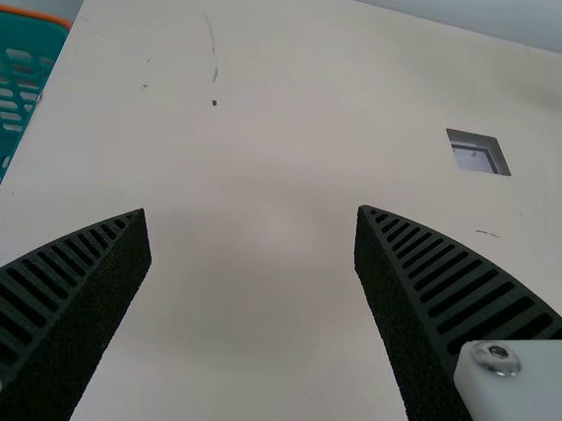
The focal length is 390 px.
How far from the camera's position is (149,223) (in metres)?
0.261

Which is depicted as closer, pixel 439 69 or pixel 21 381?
pixel 21 381

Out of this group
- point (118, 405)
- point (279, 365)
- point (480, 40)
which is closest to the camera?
point (118, 405)

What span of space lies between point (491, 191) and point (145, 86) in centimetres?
33.3

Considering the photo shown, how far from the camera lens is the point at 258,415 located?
8.62 inches

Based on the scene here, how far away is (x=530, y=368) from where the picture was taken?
6.5 centimetres

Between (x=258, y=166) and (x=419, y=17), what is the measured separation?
0.389 meters

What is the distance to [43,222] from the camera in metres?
0.241

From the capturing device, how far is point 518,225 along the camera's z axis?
1.165 feet

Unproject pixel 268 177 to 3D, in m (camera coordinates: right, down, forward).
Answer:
(-0.010, -0.026, 0.307)

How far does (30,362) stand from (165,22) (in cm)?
36.9

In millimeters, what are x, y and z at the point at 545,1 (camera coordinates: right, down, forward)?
(363, -287, 527)

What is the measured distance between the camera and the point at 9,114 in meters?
0.471

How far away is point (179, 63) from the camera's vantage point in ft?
1.133

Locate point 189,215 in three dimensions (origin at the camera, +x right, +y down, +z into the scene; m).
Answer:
(-0.065, 0.004, 0.272)

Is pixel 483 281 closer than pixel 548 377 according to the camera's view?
No

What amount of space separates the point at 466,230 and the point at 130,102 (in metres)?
0.303

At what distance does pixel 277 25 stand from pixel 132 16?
0.481 ft

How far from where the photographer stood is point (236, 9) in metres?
0.407

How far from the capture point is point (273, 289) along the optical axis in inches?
10.26

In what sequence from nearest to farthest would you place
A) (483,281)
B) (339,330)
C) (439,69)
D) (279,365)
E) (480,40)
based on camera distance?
(483,281) → (279,365) → (339,330) → (439,69) → (480,40)

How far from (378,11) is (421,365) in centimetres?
49.9
